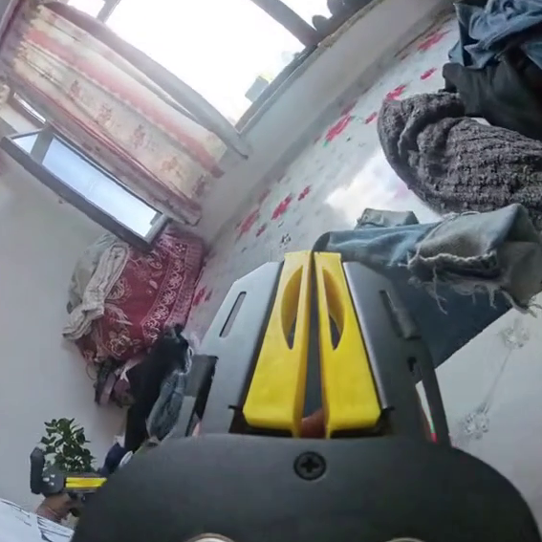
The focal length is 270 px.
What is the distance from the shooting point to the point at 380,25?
4.181 feet

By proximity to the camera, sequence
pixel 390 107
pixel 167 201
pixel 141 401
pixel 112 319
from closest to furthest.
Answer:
pixel 390 107, pixel 141 401, pixel 112 319, pixel 167 201

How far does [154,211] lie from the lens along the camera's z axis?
7.326 ft

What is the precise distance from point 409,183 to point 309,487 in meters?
0.692

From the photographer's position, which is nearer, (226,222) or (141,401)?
(141,401)

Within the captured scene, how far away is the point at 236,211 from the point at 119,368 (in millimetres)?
1460

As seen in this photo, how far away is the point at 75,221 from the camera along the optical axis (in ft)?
6.894

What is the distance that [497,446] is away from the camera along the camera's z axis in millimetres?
211

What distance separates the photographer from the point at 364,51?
141.2 cm

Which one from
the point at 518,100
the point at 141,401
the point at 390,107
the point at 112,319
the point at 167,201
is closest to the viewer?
the point at 518,100

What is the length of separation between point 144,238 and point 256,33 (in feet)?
5.909

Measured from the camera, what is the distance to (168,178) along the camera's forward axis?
6.532 feet

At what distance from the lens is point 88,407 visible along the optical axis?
1498 mm

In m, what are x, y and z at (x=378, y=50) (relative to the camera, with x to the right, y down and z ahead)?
(0.710, -1.549, 1.398)

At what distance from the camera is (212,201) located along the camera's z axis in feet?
7.013

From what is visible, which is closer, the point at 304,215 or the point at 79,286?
the point at 304,215

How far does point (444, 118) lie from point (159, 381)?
120.0 centimetres

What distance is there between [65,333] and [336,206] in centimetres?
199.1

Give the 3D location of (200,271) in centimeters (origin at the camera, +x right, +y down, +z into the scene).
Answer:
(-57.3, 1.0, 214.9)

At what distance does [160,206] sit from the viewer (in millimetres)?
2080

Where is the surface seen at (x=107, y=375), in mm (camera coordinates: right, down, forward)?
(-1092, 685, 1548)

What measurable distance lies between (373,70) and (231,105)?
1108 millimetres

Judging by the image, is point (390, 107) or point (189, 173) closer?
point (390, 107)
